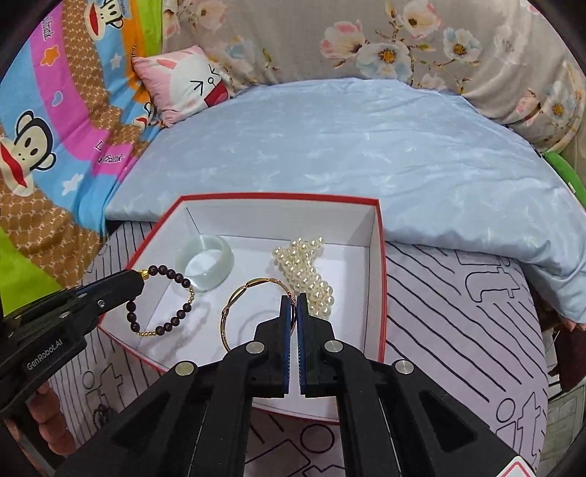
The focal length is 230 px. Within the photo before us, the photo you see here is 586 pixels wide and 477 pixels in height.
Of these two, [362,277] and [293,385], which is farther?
[362,277]

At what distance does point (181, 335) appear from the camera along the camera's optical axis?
193 mm

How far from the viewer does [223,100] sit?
0.801m

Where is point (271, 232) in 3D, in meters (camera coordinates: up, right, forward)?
(0.016, -0.026, 0.259)

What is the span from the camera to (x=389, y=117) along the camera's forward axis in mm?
463

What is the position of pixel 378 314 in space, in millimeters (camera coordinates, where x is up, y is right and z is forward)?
(-44, 56, 138)

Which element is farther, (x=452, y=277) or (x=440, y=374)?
(x=452, y=277)

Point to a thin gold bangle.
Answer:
[234,305]

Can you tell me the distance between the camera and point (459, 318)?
0.549 feet

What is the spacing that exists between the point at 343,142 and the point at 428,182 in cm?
16.4

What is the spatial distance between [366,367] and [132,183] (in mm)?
507

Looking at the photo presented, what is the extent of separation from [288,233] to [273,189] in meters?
0.068

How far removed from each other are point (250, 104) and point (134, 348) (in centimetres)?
75.5

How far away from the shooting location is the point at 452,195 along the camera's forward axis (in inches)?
9.59

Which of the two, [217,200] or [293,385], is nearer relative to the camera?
[293,385]

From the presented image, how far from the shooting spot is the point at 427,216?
0.223 metres

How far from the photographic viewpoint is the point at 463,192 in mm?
246

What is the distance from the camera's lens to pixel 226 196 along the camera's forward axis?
239mm
